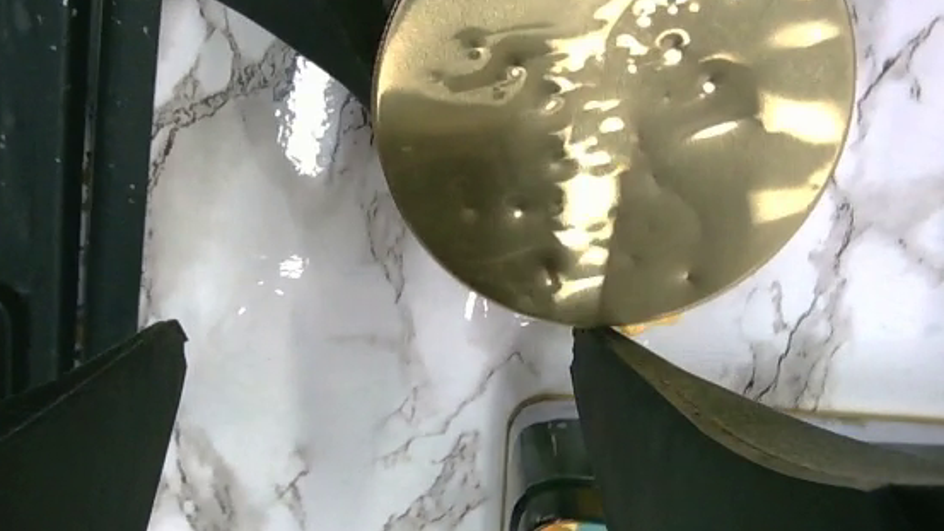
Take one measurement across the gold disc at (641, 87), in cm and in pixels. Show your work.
Real size: about 8.0 cm
Edges: (386, 175), (850, 17)
Apparent size = sqrt((850 - 386)^2 + (175 - 17)^2) = 490 px
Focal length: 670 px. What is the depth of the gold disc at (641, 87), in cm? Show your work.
Distance from the camera = focal length * real size / apparent size = 670 * 8.0 / 490 = 10.9 cm
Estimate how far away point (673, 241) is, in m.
0.121
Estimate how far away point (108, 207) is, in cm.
20.9
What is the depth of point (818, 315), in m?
0.190
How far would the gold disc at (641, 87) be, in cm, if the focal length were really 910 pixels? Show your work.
Distance from the camera = focal length * real size / apparent size = 910 * 8.0 / 490 = 14.9 cm
